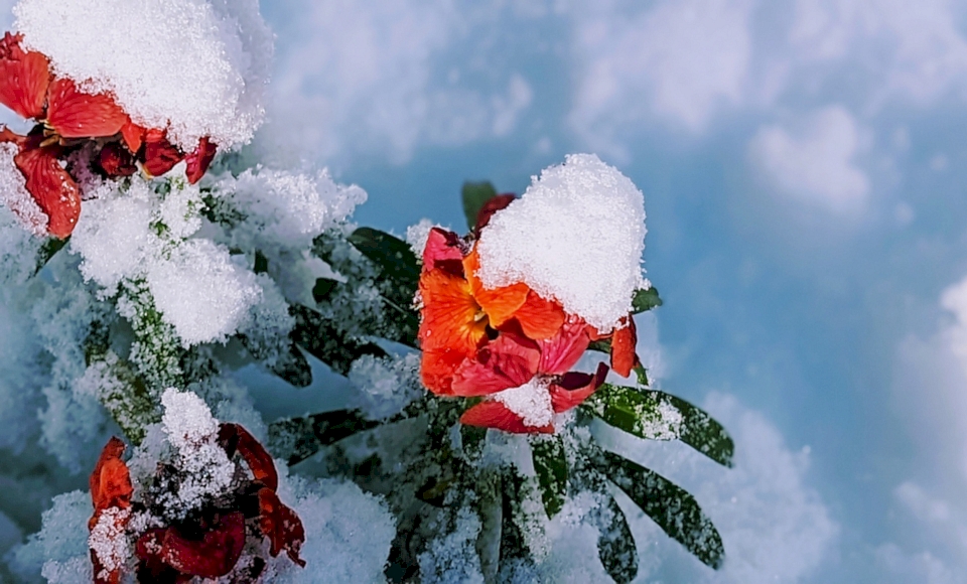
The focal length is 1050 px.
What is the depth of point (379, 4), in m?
0.268
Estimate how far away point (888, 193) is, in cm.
25.8
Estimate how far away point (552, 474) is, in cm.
20.3
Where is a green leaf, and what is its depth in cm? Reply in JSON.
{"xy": [662, 418], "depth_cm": 20.6}
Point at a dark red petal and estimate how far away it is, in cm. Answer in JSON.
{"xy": [50, 189], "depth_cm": 18.0}
